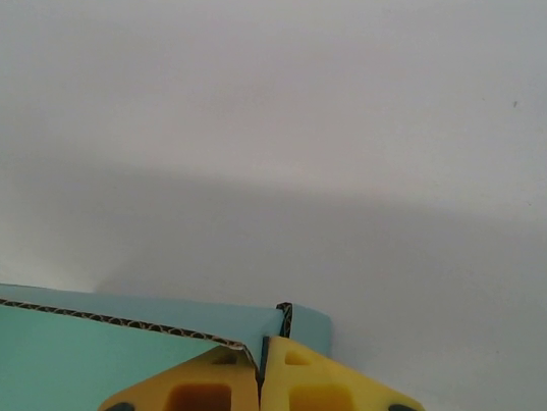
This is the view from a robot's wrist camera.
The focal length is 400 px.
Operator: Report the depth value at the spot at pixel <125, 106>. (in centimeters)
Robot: 31.5 centimeters
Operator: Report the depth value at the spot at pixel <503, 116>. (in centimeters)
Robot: 23.2 centimeters
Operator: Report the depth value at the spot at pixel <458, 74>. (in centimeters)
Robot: 25.2 centimeters
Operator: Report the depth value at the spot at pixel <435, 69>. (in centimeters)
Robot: 25.8 centimeters
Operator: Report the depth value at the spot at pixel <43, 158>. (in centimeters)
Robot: 31.3 centimeters
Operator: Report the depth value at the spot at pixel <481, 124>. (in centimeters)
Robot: 23.3 centimeters
